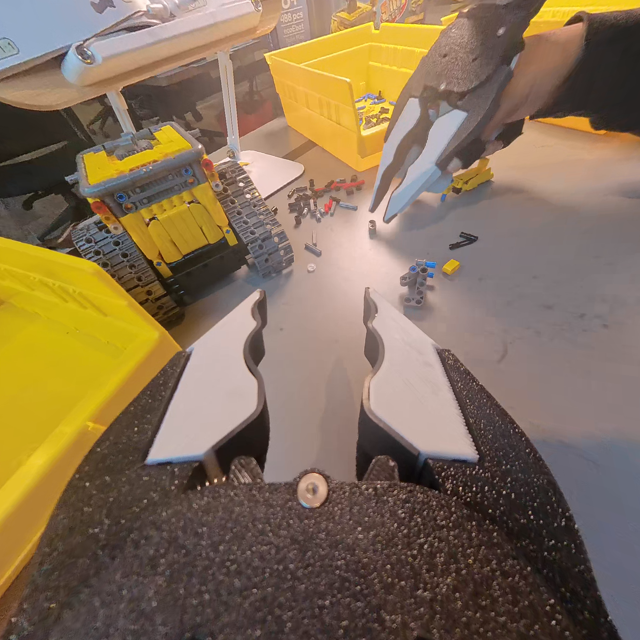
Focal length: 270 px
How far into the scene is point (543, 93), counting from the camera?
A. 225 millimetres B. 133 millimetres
A.
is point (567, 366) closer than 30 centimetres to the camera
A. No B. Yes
B.
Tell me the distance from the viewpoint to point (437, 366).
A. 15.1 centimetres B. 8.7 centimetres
B.
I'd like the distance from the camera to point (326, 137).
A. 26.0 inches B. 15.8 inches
B.
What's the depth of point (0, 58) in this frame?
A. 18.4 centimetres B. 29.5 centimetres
A.
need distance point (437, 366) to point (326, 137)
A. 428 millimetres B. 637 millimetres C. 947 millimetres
A.
